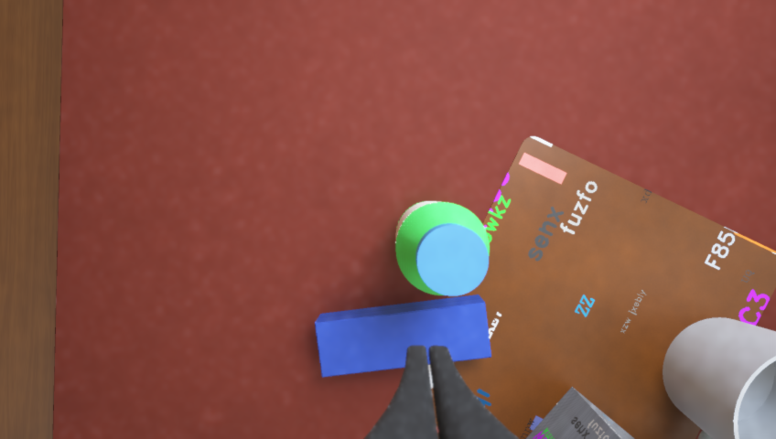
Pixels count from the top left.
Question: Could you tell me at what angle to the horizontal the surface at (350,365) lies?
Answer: 0 deg

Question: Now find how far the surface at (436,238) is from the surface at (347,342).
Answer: 14.5 cm

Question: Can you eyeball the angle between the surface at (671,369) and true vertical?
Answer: 3 deg

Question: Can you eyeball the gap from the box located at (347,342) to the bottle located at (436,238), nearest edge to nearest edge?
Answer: 2.4 cm

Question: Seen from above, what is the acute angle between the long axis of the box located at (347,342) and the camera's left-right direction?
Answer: 7 deg

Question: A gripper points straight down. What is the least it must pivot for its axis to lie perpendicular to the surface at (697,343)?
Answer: 87 deg

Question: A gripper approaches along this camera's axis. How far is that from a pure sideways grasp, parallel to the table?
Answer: 87 deg

